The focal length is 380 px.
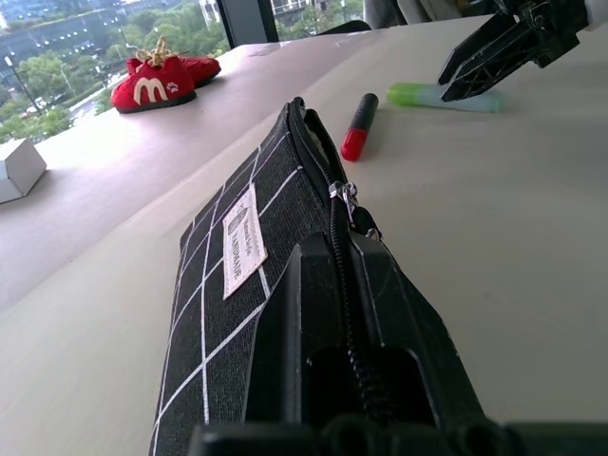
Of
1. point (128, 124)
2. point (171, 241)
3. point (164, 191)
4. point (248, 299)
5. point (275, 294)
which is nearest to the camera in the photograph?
point (275, 294)

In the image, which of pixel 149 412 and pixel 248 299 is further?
pixel 149 412

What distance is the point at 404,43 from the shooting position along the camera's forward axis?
1.866 feet

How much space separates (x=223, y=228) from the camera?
0.18m

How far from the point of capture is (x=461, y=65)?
0.975 feet

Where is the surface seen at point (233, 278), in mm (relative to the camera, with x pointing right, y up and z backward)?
(-27, -18, -148)

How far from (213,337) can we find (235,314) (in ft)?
0.04

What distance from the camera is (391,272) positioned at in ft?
0.24

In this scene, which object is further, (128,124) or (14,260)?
(128,124)

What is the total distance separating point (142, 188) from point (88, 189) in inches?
2.84

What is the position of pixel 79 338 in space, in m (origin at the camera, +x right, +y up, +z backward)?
(-0.122, -0.058, -0.205)

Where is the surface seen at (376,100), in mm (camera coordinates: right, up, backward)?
(73, 130, -363)

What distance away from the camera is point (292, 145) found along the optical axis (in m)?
0.16

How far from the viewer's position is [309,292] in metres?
0.07

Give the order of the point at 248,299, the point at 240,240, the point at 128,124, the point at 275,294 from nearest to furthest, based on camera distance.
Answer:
the point at 275,294, the point at 248,299, the point at 240,240, the point at 128,124

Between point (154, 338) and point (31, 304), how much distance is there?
10.8 centimetres

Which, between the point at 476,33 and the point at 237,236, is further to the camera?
the point at 476,33

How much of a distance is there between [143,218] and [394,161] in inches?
7.91

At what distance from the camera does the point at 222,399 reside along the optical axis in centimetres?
11.6

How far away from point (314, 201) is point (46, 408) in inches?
6.32

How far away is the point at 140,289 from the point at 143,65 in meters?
0.45

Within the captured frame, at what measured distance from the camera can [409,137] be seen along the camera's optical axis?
305 millimetres

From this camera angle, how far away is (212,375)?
0.13 meters
